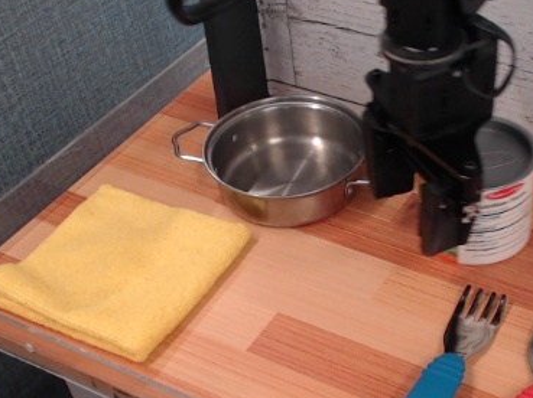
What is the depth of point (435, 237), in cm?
44.1
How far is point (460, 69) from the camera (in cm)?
41.1
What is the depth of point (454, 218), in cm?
43.4
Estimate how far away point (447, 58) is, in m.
0.40
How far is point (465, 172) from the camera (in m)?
0.41
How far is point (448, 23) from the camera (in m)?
0.39
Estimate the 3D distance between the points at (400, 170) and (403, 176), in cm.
0.5
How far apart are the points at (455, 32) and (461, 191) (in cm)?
7.4
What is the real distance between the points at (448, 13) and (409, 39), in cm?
2.1
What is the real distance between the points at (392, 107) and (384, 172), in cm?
5.6
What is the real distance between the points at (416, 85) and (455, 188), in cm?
5.2
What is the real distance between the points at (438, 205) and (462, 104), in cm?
5.1
